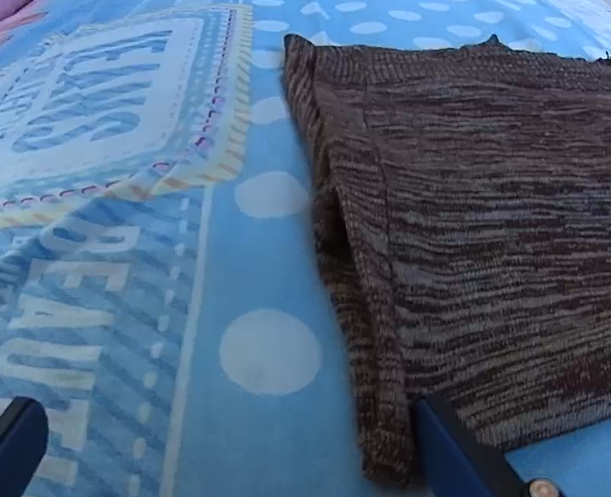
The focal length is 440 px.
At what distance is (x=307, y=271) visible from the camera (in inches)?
5.84

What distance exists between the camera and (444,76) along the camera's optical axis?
0.25m

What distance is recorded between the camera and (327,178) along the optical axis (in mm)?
175

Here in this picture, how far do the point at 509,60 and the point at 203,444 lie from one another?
11.61 inches

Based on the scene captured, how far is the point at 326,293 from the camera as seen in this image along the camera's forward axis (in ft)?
0.47

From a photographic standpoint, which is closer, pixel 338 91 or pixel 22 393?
pixel 22 393

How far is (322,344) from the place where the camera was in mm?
128

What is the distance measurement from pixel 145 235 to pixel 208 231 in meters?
0.03

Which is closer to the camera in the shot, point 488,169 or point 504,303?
point 504,303

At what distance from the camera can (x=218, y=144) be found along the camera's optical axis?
0.21 metres

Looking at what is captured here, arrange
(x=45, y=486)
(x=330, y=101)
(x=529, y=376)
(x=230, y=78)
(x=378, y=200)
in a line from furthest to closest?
(x=230, y=78)
(x=330, y=101)
(x=378, y=200)
(x=529, y=376)
(x=45, y=486)

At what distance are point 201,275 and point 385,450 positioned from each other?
0.280 feet

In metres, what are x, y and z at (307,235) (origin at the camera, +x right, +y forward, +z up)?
(0.001, 0.161, 0.005)

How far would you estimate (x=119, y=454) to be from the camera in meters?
0.10

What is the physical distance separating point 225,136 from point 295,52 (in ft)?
0.32

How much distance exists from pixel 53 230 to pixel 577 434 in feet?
0.70

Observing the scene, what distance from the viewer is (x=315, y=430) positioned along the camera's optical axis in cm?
11.0

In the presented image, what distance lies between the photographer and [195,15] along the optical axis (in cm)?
36.4

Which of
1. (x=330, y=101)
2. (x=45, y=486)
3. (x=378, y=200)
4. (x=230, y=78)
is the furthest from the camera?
(x=230, y=78)

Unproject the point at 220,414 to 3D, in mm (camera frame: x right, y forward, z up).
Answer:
(-23, 113, -46)

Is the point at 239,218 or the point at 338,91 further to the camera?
the point at 338,91

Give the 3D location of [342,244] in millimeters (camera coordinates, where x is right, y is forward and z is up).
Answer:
(13, 154, 2)

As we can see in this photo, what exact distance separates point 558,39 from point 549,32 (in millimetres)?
14
